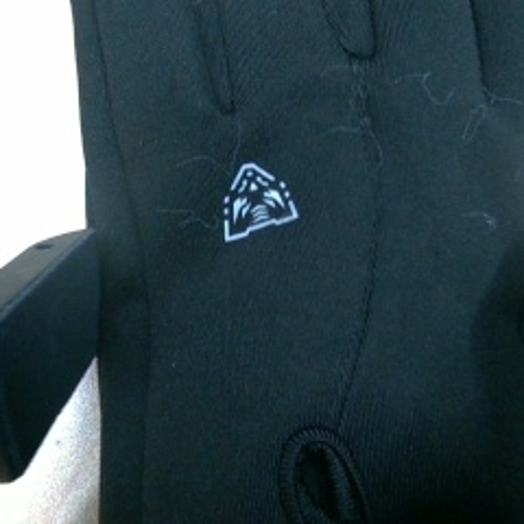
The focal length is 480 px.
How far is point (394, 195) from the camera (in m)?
0.10
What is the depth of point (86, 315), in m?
0.09
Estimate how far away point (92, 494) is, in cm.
8.6
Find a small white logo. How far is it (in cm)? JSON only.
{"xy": [260, 208], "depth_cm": 9.9}
